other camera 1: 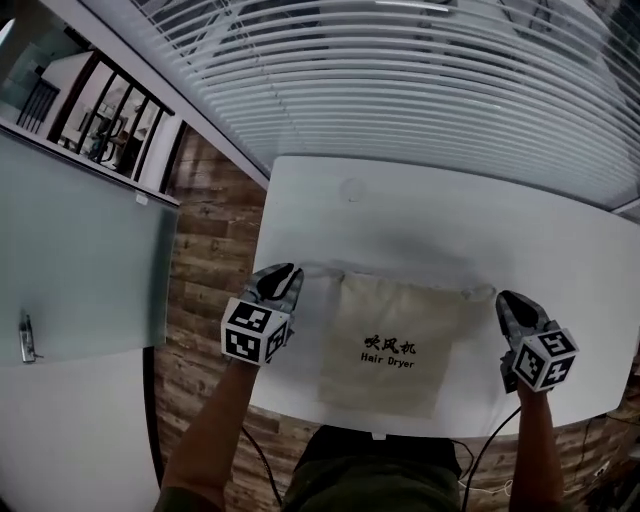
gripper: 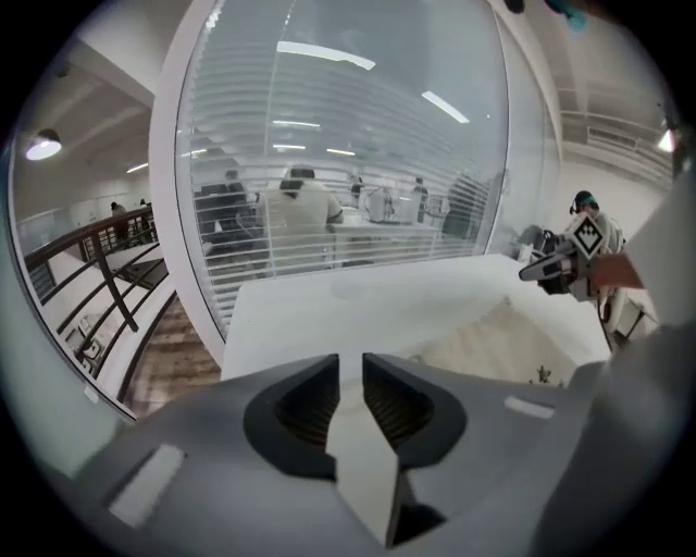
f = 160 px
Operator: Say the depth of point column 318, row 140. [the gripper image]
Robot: About 26.6 cm.
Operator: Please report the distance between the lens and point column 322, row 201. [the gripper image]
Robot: About 32.4 cm.
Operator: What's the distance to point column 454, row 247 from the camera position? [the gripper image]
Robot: About 58.6 cm.
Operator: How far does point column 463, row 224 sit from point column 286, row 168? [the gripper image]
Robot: About 63.8 cm.
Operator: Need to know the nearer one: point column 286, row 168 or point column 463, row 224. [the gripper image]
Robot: Point column 286, row 168.
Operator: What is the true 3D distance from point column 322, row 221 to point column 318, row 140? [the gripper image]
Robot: About 16.6 cm.
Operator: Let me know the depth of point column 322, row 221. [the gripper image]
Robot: About 34.1 cm.
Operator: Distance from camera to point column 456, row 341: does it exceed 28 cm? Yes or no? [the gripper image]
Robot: No.
